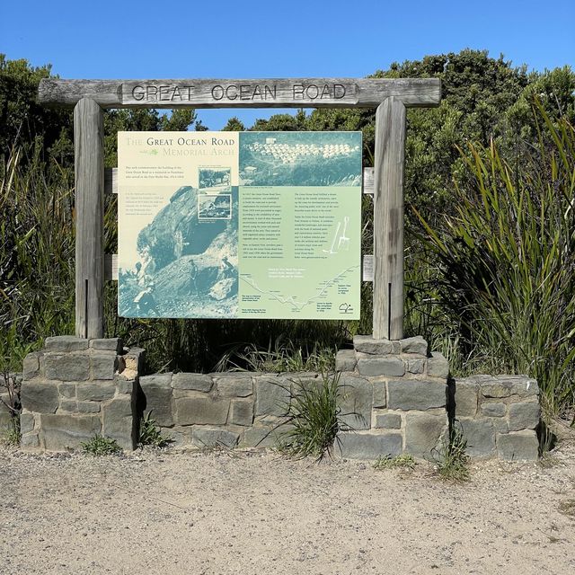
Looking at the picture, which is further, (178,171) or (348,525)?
(178,171)

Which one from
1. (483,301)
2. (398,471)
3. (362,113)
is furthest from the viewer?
(362,113)

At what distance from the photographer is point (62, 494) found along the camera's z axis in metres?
4.71

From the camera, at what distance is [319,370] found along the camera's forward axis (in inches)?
224

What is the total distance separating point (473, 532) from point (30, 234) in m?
4.49

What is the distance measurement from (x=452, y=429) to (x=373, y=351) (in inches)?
30.6

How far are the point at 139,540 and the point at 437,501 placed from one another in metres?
1.75

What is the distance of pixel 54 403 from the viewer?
17.9ft

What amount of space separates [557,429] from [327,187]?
250 centimetres

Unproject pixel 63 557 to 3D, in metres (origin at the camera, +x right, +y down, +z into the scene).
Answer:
(-1.11, 1.33, 3.87)

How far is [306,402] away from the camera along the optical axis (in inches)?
213

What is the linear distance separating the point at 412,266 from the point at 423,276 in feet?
1.20

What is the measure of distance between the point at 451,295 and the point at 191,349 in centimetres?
219

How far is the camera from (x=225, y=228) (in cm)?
559

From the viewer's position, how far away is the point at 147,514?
4418 mm

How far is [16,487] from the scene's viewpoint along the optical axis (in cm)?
484

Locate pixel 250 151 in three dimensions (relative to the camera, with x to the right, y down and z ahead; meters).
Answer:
(-0.26, -0.96, 5.54)

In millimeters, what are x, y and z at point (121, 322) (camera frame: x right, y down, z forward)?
(-1365, 285, 6461)

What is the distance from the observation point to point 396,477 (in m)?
5.03

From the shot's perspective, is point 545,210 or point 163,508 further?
point 545,210

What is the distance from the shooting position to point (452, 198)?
26.2 feet

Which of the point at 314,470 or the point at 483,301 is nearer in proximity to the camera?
the point at 314,470

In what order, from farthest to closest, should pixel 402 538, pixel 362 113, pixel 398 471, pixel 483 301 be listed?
pixel 362 113, pixel 483 301, pixel 398 471, pixel 402 538
